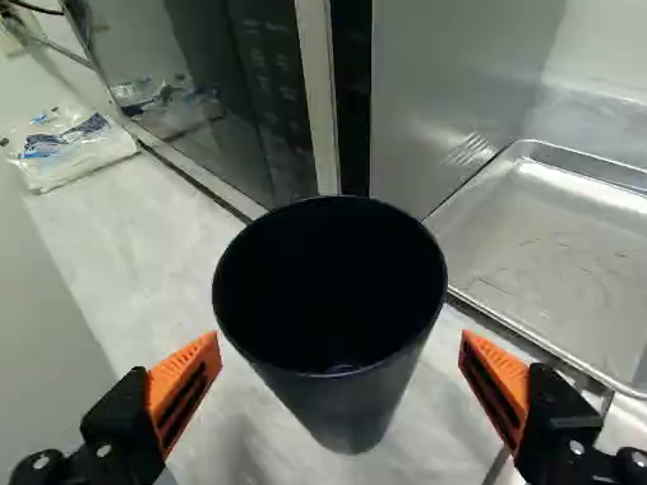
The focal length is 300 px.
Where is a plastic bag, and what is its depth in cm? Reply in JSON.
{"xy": [68, 142], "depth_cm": 48.6}
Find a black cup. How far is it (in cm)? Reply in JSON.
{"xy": [329, 286], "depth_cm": 18.2}
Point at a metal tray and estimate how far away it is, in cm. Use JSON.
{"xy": [576, 248], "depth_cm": 32.4}
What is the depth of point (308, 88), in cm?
16.5
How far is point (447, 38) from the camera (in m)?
0.197
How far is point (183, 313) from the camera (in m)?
0.308
